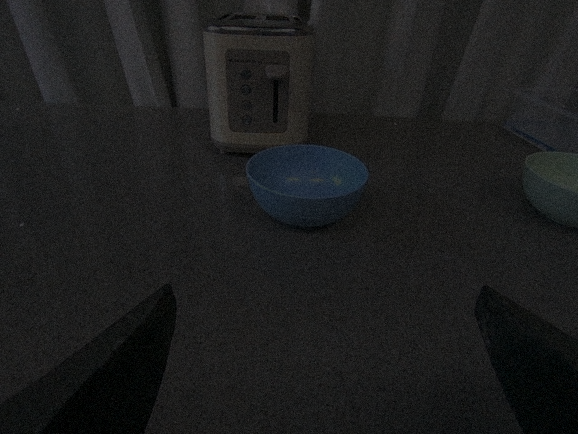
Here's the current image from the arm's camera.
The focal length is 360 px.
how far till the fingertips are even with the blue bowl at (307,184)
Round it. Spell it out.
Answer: Thirty-six centimetres
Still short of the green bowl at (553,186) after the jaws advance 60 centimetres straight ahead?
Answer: No
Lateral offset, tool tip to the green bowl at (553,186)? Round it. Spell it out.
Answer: Right by thirty centimetres
